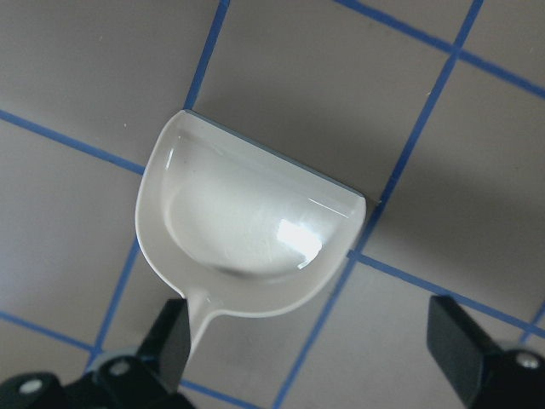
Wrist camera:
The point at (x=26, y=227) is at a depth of forty-five centimetres.
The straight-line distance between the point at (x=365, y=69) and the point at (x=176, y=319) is thirty-six centimetres.
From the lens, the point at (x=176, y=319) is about thirteen centimetres away.
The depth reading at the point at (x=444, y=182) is forty-four centimetres.
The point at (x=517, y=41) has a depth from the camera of forty-one centimetres.
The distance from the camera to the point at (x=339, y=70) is forty-one centimetres.
